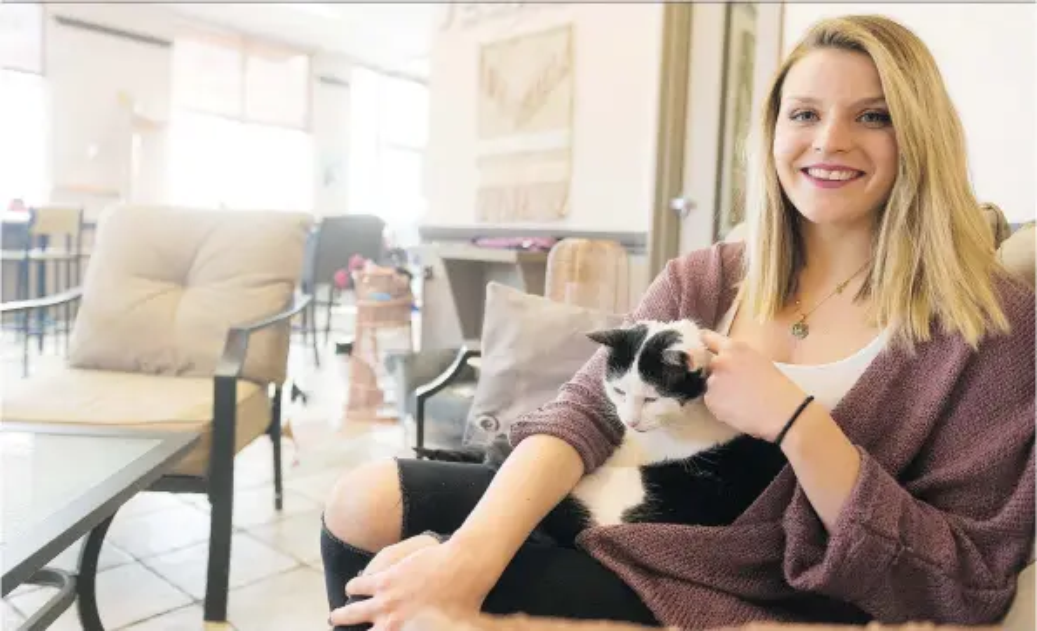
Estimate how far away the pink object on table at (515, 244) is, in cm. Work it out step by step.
Opposite edges: (471, 243), (555, 243)
Physical size ≈ 34.7 cm
Size in the image = 555 - 471 = 84 px
Focal length ≈ 780 px
Depth = focal length * physical size / size in the image = 780 * 34.7 / 84 = 322.2 cm
